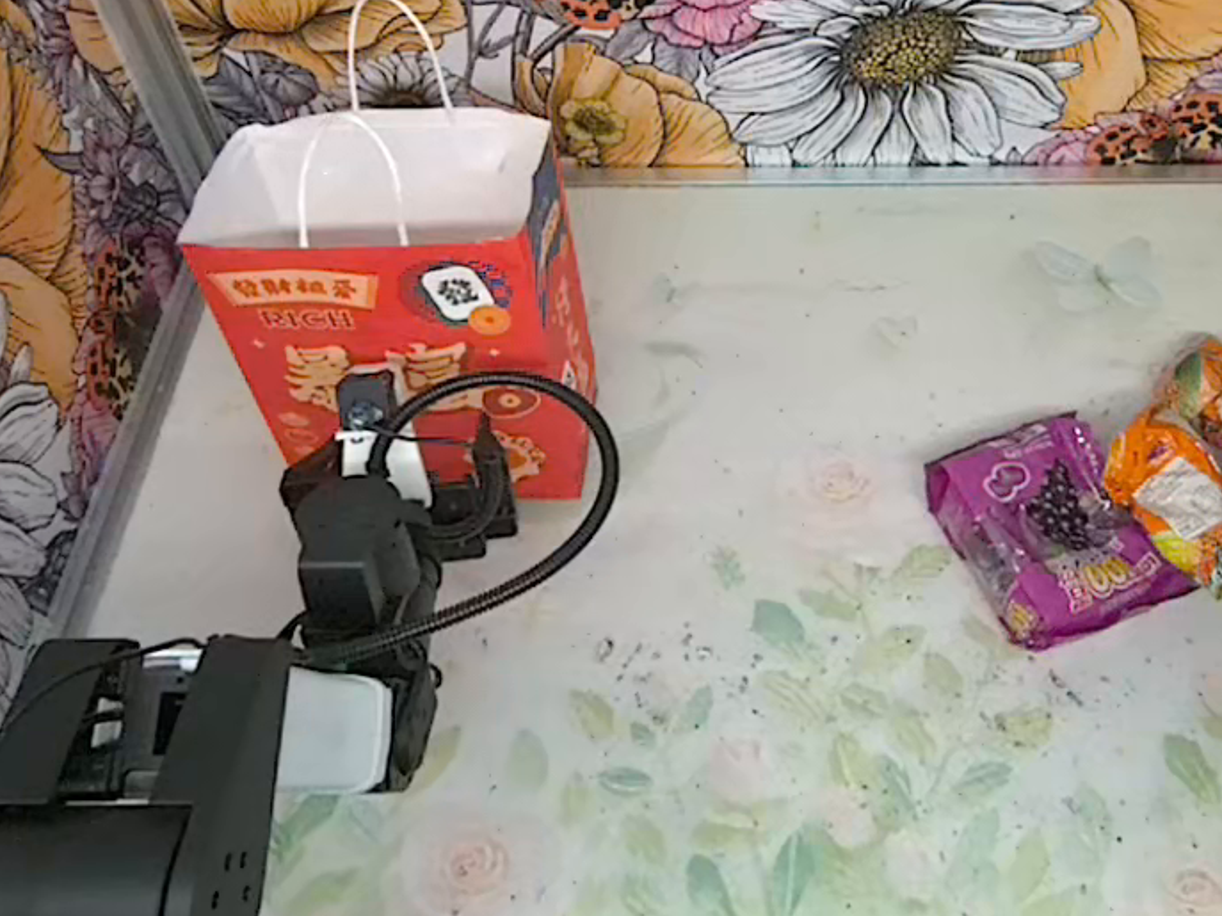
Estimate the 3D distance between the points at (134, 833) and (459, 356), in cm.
44.7
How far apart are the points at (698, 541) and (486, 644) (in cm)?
16.7
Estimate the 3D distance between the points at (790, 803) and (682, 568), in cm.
19.3
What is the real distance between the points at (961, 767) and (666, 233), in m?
0.544
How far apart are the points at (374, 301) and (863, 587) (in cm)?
39.5
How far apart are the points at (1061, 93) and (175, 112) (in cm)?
78.6
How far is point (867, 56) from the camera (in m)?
1.179
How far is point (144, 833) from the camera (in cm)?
46.9
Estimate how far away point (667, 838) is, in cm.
86.7
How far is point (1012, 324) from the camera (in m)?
1.136
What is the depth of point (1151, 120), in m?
1.241
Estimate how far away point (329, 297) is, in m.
0.846
